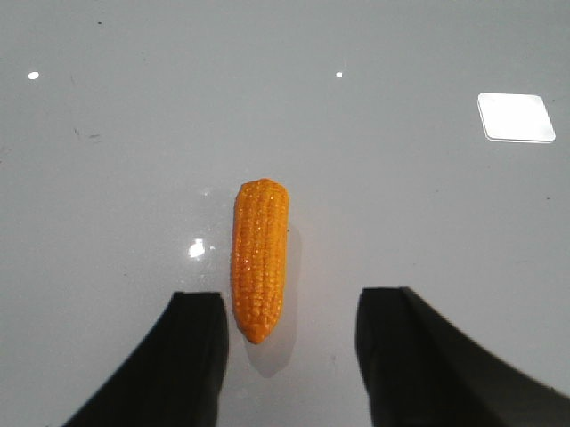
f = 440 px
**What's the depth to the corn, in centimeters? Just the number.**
32.9

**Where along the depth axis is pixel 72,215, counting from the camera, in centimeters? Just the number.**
40.1

